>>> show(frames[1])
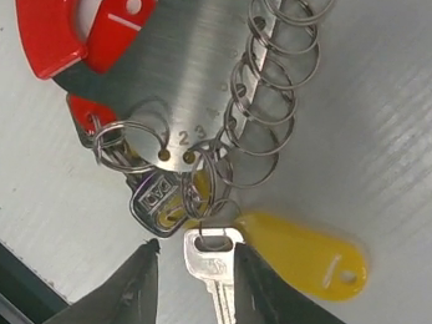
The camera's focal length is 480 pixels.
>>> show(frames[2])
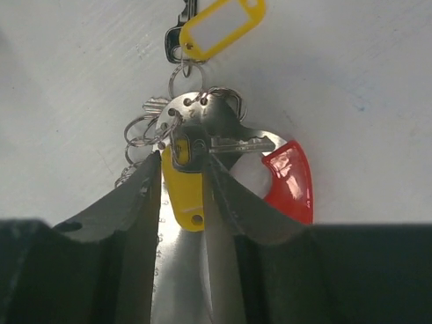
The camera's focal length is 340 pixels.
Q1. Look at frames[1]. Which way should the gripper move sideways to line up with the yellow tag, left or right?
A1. Right

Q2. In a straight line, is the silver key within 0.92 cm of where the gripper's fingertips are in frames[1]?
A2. No

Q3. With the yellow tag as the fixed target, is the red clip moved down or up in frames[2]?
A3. Up

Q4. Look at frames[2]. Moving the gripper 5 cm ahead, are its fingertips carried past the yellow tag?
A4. No

